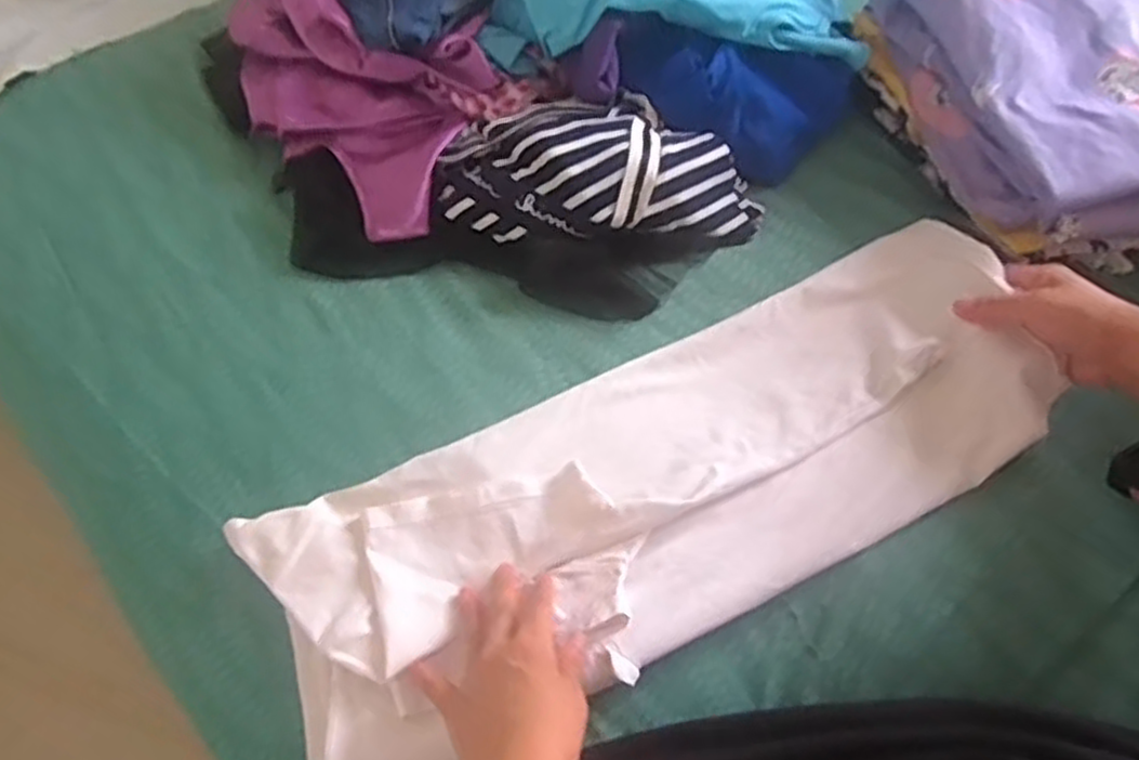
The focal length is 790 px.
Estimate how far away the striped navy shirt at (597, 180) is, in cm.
66.3
